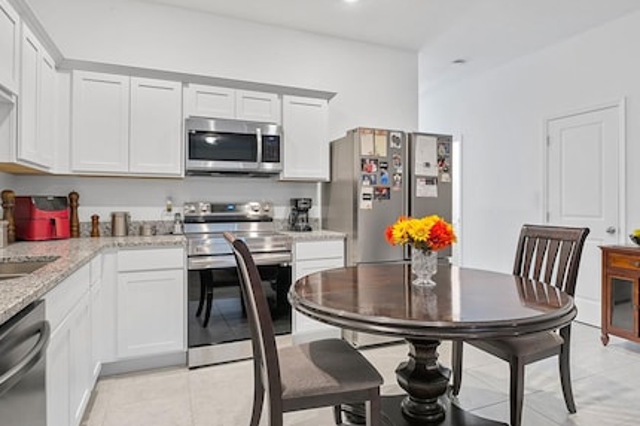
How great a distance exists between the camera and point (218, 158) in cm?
338

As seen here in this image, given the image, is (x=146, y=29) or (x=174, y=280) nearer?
(x=174, y=280)

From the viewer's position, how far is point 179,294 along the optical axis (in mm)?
3000

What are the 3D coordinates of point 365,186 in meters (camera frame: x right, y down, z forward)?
(0.38, -0.21, 3.49)

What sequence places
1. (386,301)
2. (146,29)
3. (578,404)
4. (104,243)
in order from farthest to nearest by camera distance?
(146,29) > (104,243) > (578,404) > (386,301)

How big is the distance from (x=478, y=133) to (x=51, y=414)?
16.8 feet

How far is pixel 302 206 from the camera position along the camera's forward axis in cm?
381

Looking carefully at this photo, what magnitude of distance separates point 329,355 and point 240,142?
2064mm

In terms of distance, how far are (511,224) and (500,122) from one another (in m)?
1.22

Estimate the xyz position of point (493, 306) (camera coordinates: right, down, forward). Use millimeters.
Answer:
(670, 357, 1597)

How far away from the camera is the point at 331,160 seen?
156 inches

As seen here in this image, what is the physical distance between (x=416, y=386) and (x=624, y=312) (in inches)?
90.9

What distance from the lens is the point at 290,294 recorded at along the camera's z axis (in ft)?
6.04

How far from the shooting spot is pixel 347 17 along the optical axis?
376 cm

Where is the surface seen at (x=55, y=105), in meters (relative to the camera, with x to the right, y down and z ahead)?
(-1.77, -0.73, 2.98)

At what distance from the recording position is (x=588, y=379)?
2696 mm

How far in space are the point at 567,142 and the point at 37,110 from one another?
4.44m

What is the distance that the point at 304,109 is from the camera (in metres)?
3.70

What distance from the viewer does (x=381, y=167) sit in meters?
3.56

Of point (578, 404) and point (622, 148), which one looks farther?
point (622, 148)

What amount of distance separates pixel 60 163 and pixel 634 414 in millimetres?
3862

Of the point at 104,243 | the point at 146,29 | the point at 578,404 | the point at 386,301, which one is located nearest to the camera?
the point at 386,301
